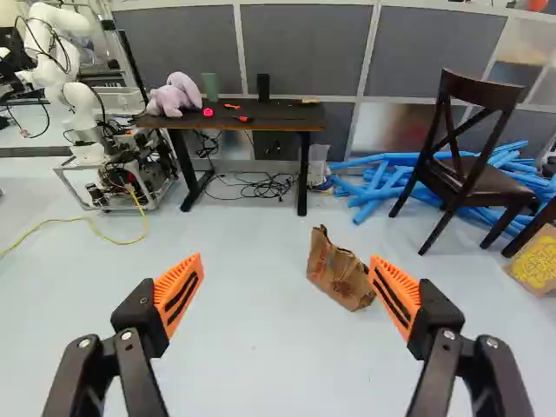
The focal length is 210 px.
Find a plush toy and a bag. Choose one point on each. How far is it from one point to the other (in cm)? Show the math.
Plush toy: pixel (175, 95), depth ≈ 117.9 cm
Bag: pixel (334, 270), depth ≈ 98.4 cm
Offset across the image ≈ 129.7 cm
Depth offset = 117.9 − 98.4 = 19.5 cm
Straight-line distance = √(offset across the image² + depth offset²) = √(129.7² + 19.5²) = 131.2 cm
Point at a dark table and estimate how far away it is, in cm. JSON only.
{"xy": [300, 114], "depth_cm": 129.6}
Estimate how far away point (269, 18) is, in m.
1.283
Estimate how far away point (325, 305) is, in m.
1.031
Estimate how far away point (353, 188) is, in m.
1.573
